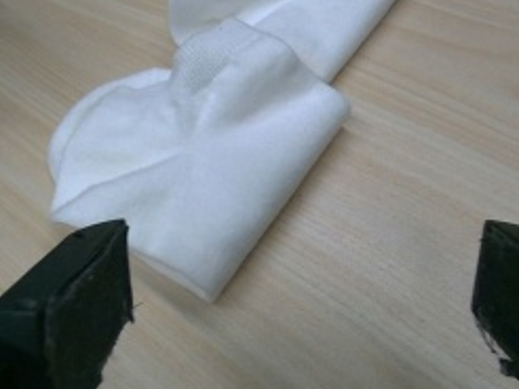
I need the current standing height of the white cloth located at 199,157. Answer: It stands 3.1 centimeters high.
